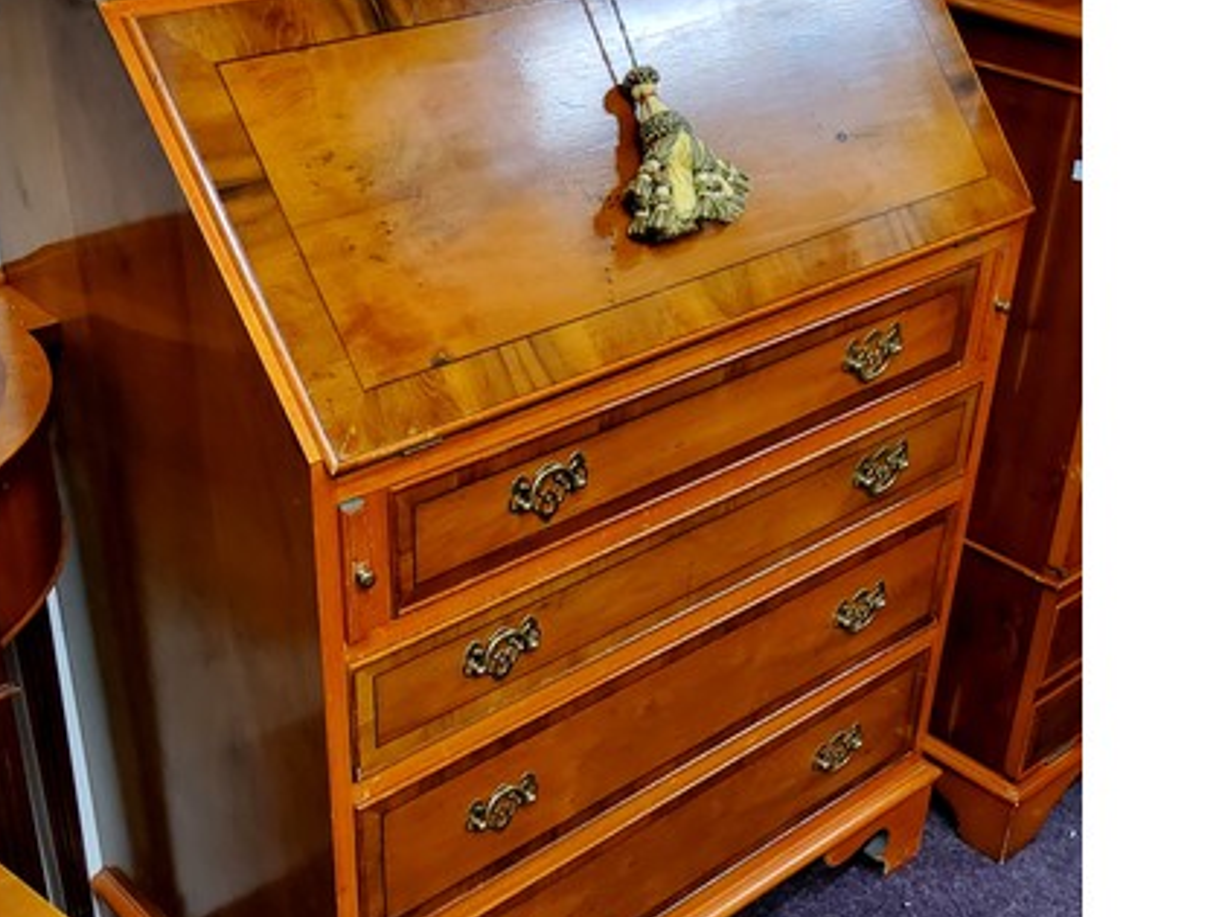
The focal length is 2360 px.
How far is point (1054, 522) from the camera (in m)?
2.520
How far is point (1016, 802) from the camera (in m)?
2.685
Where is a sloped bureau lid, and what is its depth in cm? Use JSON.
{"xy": [522, 132], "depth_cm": 197.0}
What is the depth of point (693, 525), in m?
2.125
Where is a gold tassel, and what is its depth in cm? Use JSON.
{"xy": [676, 170], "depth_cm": 199.3}
